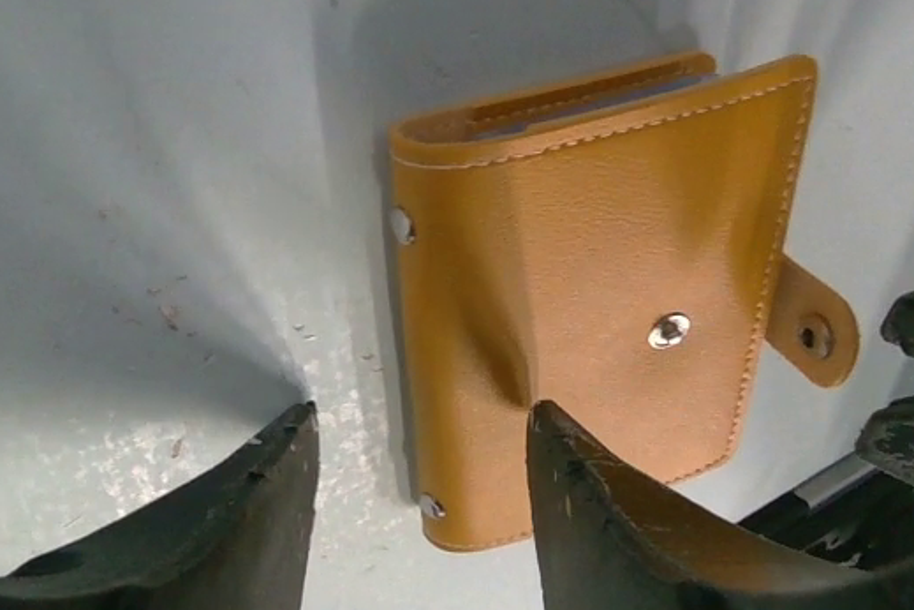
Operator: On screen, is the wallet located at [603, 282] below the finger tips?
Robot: no
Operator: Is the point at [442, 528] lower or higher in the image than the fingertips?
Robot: lower
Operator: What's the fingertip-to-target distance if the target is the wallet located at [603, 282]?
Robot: roughly 45 mm
